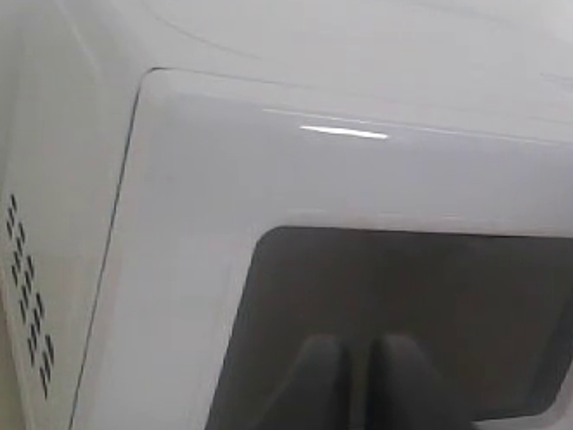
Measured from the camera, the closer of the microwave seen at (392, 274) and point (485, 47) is the microwave seen at (392, 274).
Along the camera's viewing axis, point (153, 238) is 13.3 inches out.
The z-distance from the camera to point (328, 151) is 13.4 inches.
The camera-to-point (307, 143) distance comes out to 13.2 inches.
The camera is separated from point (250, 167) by 13.1 inches.
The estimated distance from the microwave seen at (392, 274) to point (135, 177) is 5.1 inches.
